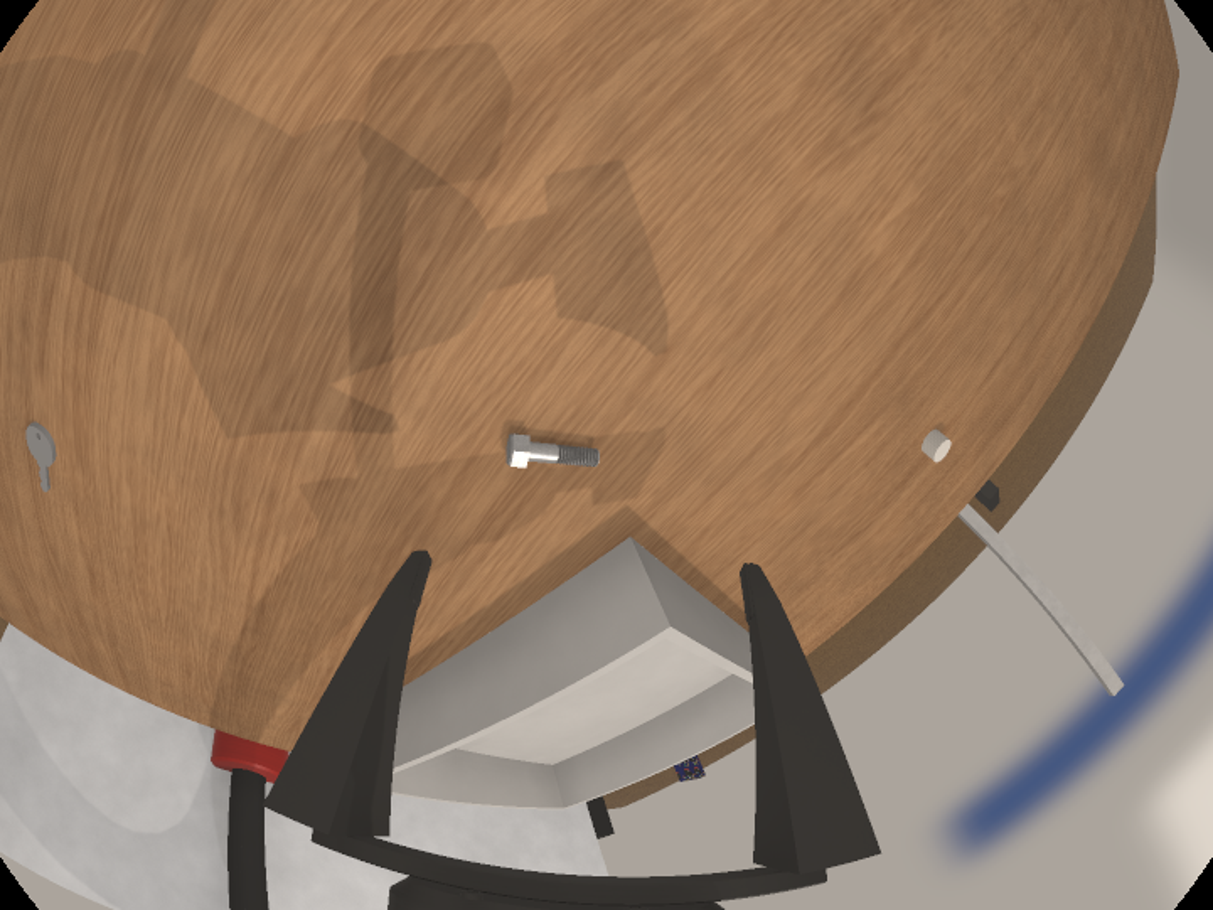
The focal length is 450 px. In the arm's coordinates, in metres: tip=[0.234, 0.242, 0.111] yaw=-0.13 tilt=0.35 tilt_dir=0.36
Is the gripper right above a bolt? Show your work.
Bolt: pixel (546, 454)
Spot straight below the gripper: (550, 463)
Error right in the picture: about -0.001 m
Error up in the picture: about 0.005 m
Picture right, in the arm's axes = (cos(yaw), sin(yaw)) = (cos(-0.13), sin(-0.13)) = (0.992, -0.130)
Picture up, in the arm's axes = (-sin(yaw), cos(yaw)) = (0.130, 0.992)
Move = error right * picture right + error up * picture up = -0.001 * (0.992, -0.130) + 0.005 * (0.130, 0.992) = (0.000, 0.005) m
New position = tip + move = (0.234, 0.242) + (0.000, 0.005) = (0.234, 0.247) m
Length of the move = sqrt(0.000^2 + 0.005^2) = 0.005 m
Lined up (within 0.02 m)? 0.005 < 0.02, so yes
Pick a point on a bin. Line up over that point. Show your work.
Bin: pixel (593, 720)
Spot straight below the gripper: (550, 463)
Error right in the picture: about 0.016 m
Error up in the picture: about -0.301 m
Picture right, in the arm's axes = (cos(yaw), sin(yaw)) = (cos(-0.13), sin(-0.13)) = (0.992, -0.130)
Picture up, in the arm's axes = (-sin(yaw), cos(yaw)) = (0.130, 0.992)
Move = error right * picture right + error up * picture up = 0.016 * (0.992, -0.130) + (-0.301) * (0.130, 0.992) = (-0.023, -0.301) m
New position = tip + move = (0.234, 0.242) + (-0.023, -0.301) = (0.211, -0.059) m
Length of the move = sqrt((-0.023)^2 + (-0.301)^2) = 0.302 m
Lined up before moving (within 0.02 m)? 0.302 >= 0.02, so no
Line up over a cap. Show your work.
Cap: pixel (935, 445)
Spot straight below the gripper: (550, 463)
Error right in the picture: about 0.262 m
Error up in the picture: about -0.035 m (measured parallel to the ground, though from here the point appears above the landing spot)
Picture right, in the arm's axes = (cos(yaw), sin(yaw)) = (cos(-0.13), sin(-0.13)) = (0.992, -0.130)
Picture up, in the arm's axes = (-sin(yaw), cos(yaw)) = (0.130, 0.992)
Move = error right * picture right + error up * picture up = 0.262 * (0.992, -0.130) + (-0.035) * (0.130, 0.992) = (0.255, -0.069) m
New position = tip + move = (0.234, 0.242) + (0.255, -0.069) = (0.489, 0.173) m
Length of the move = sqrt(0.255^2 + (-0.069)^2) = 0.264 m
Lined up before moving (within 0.02 m)? 0.264 >= 0.02, so no
